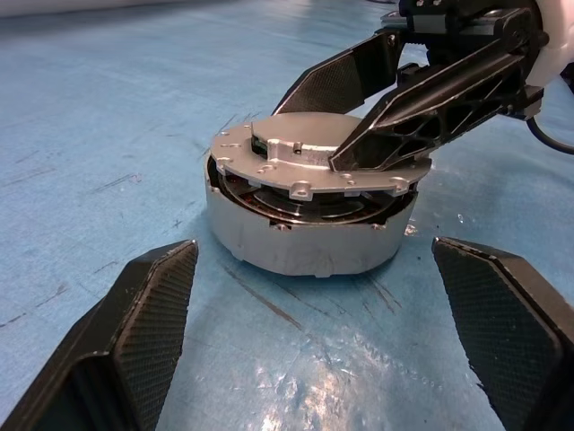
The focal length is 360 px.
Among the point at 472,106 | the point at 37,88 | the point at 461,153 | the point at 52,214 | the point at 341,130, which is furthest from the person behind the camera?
the point at 37,88

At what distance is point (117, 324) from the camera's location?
6.4cm

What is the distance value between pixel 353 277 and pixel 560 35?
123 mm

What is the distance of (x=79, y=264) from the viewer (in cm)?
14.4

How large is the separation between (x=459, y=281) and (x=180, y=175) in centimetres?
15.9

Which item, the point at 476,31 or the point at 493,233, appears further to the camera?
the point at 493,233

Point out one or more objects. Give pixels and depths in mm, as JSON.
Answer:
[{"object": "housing", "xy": [305, 237], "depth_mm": 124}, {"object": "lid", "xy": [314, 162], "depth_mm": 127}]

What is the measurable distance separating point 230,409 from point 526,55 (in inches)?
6.32

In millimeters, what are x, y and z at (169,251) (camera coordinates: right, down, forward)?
(-30, 8, 90)

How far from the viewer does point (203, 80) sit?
32.7 cm

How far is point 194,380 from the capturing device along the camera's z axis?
112 mm

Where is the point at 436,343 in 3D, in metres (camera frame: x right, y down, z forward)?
(0.055, 0.045, 0.129)

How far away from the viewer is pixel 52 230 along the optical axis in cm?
15.8

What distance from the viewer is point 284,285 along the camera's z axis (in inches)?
5.66

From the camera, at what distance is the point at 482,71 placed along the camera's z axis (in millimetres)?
118

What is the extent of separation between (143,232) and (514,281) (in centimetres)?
14.4

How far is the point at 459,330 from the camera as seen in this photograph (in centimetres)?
8.9

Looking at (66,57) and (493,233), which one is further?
(66,57)
